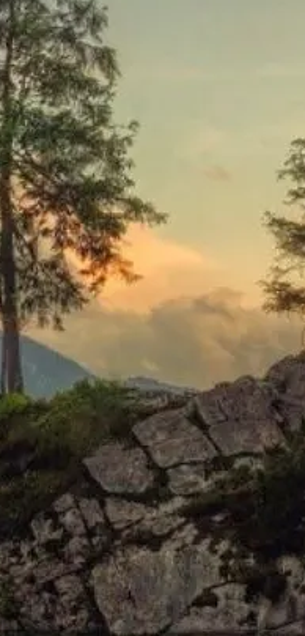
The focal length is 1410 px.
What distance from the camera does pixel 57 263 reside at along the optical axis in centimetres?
5743

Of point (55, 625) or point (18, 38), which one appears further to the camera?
point (18, 38)

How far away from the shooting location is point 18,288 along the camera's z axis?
5730 cm

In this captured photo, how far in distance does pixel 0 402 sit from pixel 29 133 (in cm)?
1027

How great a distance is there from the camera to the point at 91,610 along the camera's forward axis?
44287mm

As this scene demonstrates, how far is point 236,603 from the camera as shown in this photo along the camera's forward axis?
41.9 m

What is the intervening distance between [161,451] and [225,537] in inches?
170

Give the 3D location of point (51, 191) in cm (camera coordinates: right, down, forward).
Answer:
(-399, -499, 5598)

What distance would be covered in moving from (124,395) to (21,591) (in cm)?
821

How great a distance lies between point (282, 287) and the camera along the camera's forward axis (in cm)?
4569

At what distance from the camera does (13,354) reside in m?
54.9

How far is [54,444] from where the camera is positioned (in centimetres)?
4800

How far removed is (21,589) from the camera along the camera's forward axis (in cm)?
4529

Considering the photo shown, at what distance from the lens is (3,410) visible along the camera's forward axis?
51.4 meters

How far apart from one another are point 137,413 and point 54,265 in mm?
11464

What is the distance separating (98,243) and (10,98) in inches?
263

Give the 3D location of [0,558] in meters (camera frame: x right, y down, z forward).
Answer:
(-4.90, 7.74, 45.69)

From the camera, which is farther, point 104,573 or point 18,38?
point 18,38

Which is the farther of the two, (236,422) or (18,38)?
(18,38)

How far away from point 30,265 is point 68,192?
353 centimetres

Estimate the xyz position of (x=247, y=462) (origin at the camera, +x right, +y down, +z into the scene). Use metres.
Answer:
(3.05, 4.61, 45.21)
